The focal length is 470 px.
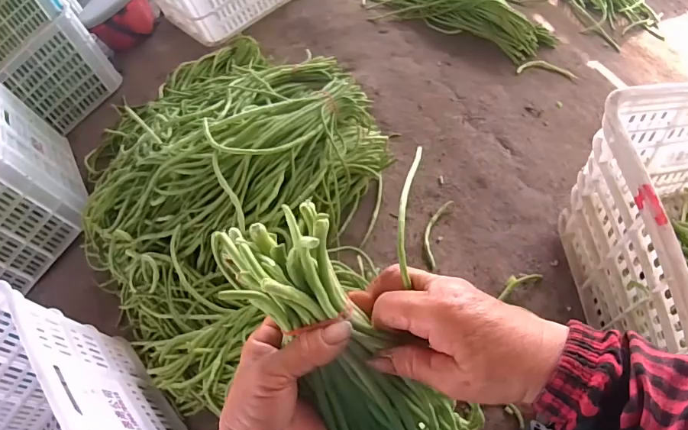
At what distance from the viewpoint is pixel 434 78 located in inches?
38.19

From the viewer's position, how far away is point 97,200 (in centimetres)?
81.6

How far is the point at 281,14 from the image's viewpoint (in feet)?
4.073

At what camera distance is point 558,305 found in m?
0.698

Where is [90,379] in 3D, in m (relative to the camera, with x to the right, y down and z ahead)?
(-0.376, 0.225, 0.587)

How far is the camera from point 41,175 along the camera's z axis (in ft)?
2.862

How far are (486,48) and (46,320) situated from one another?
1010 millimetres

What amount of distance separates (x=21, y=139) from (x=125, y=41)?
613 mm

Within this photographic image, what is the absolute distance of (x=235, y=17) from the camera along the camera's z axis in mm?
1162

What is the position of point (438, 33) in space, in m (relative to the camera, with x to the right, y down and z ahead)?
(0.218, -0.437, 1.042)

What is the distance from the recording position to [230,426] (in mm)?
259

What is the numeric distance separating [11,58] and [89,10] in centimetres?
40.6

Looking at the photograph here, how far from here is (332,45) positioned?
105.3cm

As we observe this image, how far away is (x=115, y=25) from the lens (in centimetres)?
121.6

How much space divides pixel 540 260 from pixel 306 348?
595 millimetres

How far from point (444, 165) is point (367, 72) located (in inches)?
11.82

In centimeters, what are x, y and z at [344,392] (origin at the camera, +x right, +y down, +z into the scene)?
(0.0, 11.4, 28.6)
